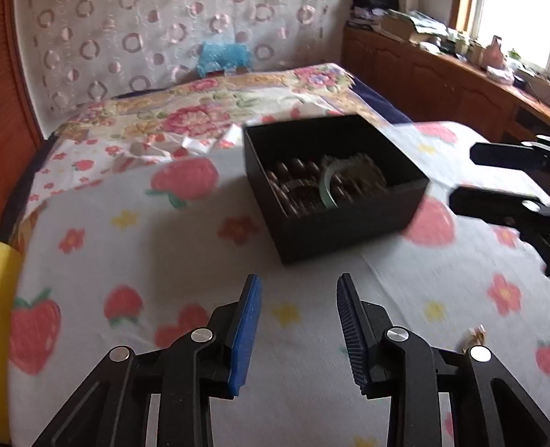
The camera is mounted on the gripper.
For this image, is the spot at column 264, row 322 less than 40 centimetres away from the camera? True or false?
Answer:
true
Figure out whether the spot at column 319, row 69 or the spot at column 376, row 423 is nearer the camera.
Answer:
the spot at column 376, row 423
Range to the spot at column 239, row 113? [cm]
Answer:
101.5 centimetres
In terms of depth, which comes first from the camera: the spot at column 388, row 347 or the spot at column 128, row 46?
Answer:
the spot at column 388, row 347
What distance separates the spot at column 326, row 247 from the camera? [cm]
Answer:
21.2 centimetres
